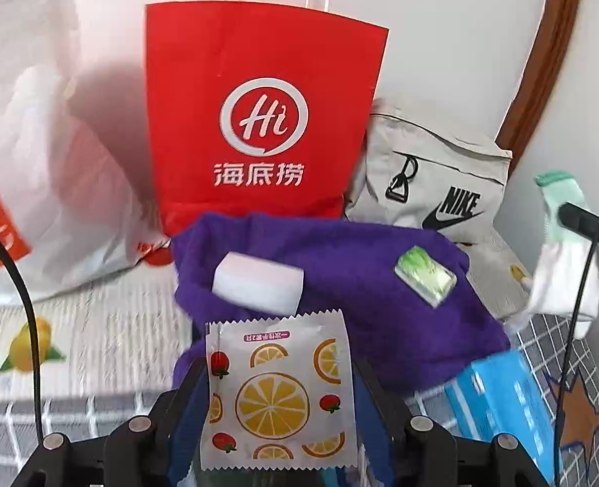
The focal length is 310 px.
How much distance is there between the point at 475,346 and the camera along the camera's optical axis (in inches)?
11.85

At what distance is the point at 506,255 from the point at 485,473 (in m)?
0.589

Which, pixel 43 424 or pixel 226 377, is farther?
pixel 43 424

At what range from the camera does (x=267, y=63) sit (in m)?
0.245

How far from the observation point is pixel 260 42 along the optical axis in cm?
23.0

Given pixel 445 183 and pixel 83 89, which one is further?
pixel 445 183

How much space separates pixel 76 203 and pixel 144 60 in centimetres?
13.9

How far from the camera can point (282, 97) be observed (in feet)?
0.892

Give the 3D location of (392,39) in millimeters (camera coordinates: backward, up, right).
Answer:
(-380, 319, 146)

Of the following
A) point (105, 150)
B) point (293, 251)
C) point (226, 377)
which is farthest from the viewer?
point (293, 251)

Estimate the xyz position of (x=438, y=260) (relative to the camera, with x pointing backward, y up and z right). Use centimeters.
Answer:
(-39.4, -1.9, 19.3)

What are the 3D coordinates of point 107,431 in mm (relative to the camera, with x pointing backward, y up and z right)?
(-168, -140, -147)

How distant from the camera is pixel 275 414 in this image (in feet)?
0.331

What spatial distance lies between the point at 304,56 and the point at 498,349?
362mm

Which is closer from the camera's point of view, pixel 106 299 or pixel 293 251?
pixel 106 299

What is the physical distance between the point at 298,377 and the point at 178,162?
26.1 centimetres

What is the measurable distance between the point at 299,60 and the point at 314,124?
7.2cm

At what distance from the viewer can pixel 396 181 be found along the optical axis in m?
0.386

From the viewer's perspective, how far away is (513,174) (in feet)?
2.028

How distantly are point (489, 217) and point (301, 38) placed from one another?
0.430 metres

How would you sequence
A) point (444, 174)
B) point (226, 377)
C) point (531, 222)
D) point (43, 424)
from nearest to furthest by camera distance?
point (226, 377) < point (43, 424) < point (444, 174) < point (531, 222)

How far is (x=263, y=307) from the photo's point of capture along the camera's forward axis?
271 millimetres

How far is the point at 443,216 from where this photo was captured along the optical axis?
0.418 metres
